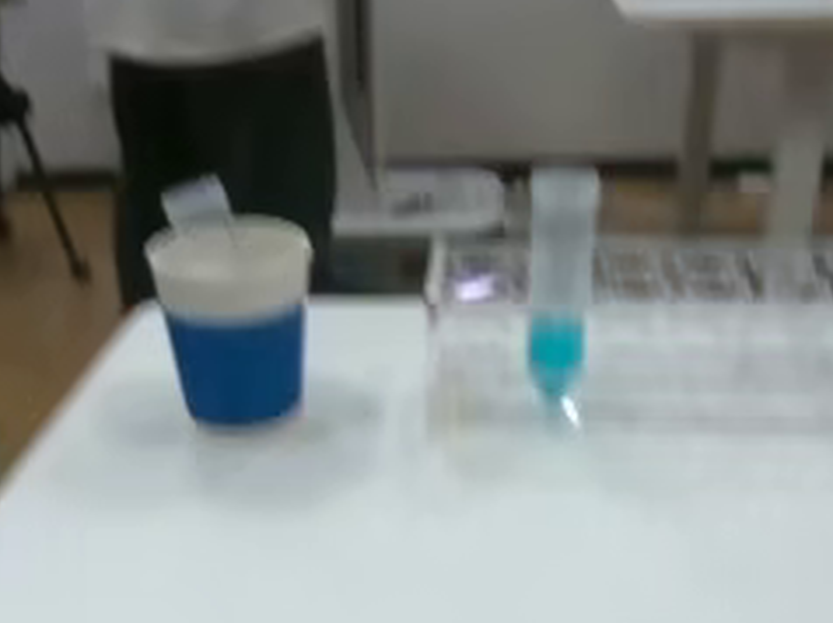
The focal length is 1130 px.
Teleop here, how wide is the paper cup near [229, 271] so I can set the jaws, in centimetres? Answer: About 6.5 centimetres.
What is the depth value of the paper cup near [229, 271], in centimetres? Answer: About 56.5 centimetres.
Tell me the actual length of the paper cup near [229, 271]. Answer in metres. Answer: About 0.100 metres.
